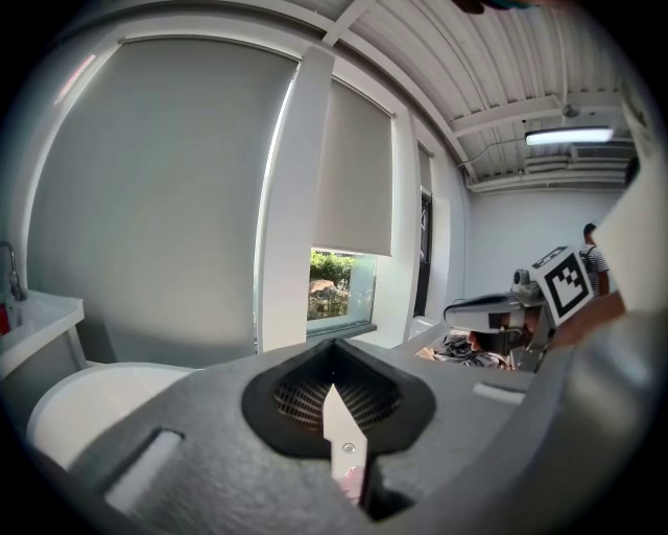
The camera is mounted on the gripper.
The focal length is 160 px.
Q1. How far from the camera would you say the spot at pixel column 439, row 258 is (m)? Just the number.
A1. 1.679

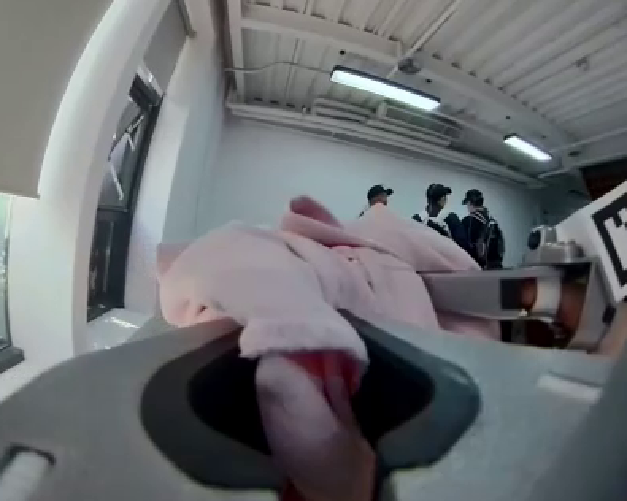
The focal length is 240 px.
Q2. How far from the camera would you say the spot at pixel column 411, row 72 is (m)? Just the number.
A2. 1.520

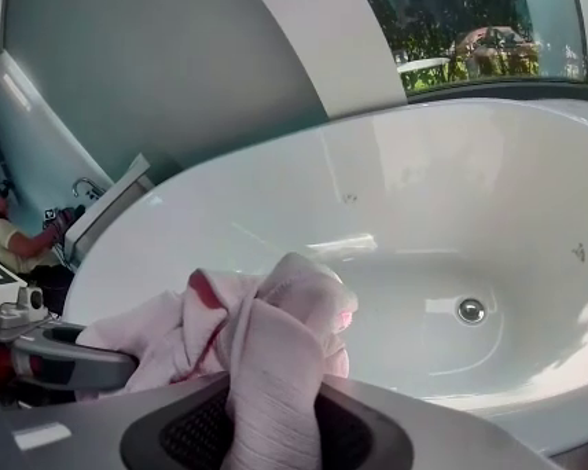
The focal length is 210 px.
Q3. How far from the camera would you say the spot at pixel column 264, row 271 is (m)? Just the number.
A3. 0.801

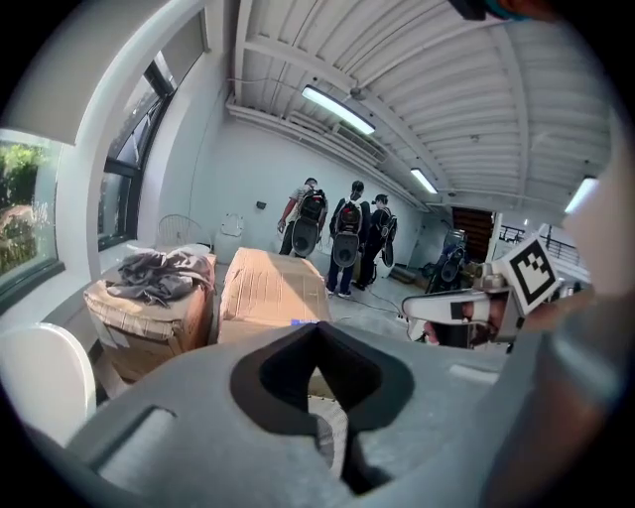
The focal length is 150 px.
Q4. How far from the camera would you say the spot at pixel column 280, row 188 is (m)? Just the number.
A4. 2.857

